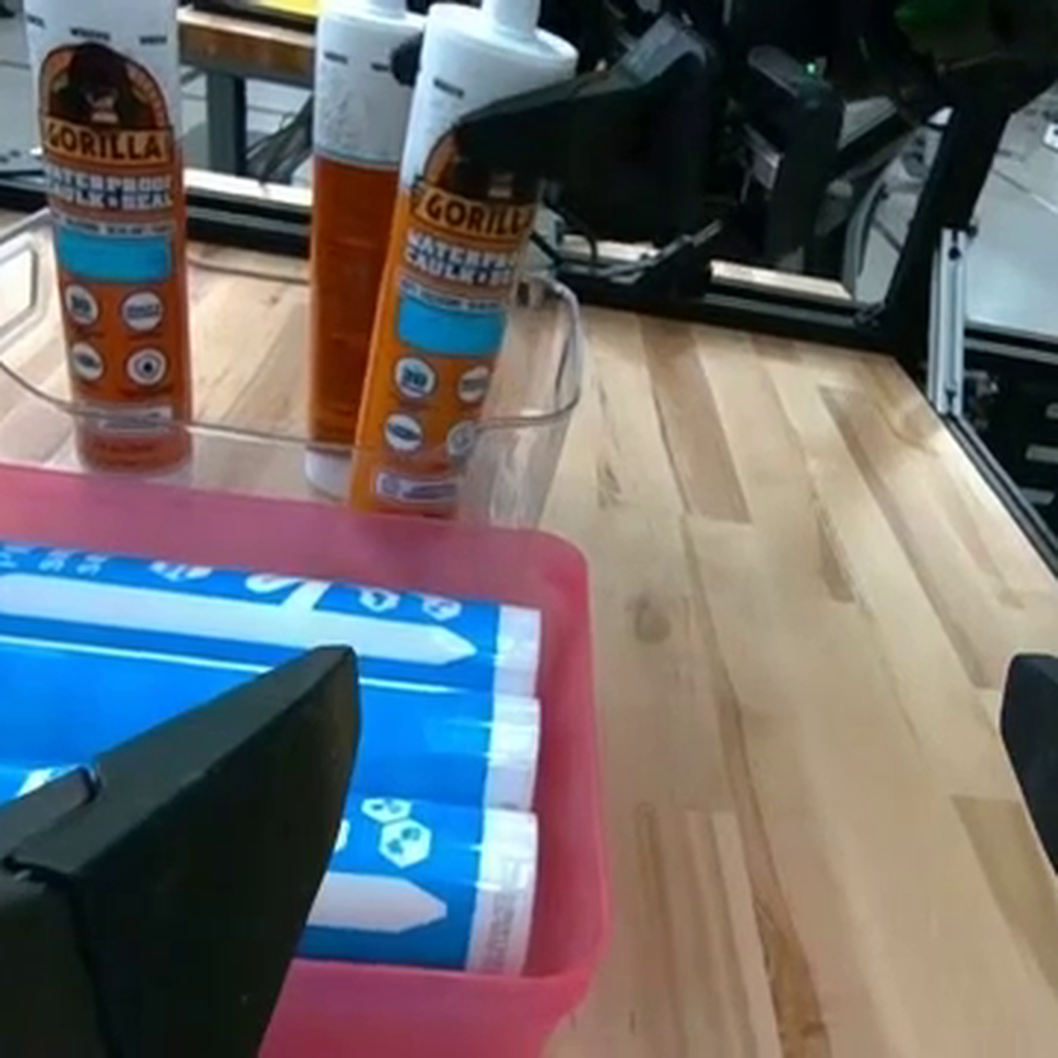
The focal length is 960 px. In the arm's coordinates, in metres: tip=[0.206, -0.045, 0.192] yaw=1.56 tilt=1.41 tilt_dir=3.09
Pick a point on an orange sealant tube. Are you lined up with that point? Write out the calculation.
Orange sealant tube: at (124, 171)
Going straight down, the gripper lands: below the picture
Offset right in the picture ≈ -0.195 m
Offset up in the picture ≈ 0.294 m
Picture right, in the arm's axes = (cos(yaw), sin(yaw)) = (cos(1.56), sin(1.56)) = (0.011, 1.000)
Picture up, in the arm's axes = (-sin(yaw), cos(yaw)) = (-1.000, 0.011)
Move = offset right · picture right + offset up · picture up = -0.195 · (0.011, 1.000) + 0.294 · (-1.000, 0.011) = (-0.296, -0.192) m
New position = tip + move = (0.206, -0.045) + (-0.296, -0.192) = (-0.090, -0.237) m
Distance to move = √((-0.296)² + (-0.192)²) = 0.353 m
Lined up (within 0.02 m)? 0.353 ≥ 0.02, so no
